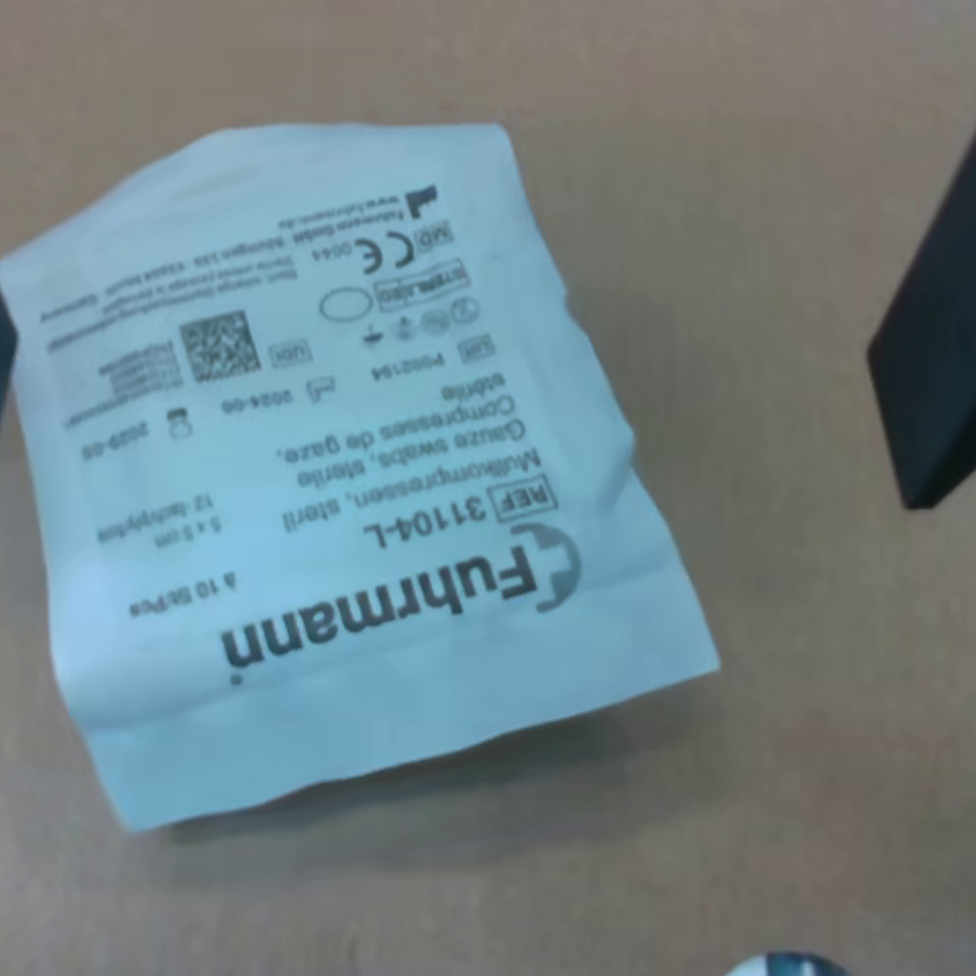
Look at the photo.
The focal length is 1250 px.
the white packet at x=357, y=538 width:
6.9cm
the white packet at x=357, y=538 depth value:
14.2cm
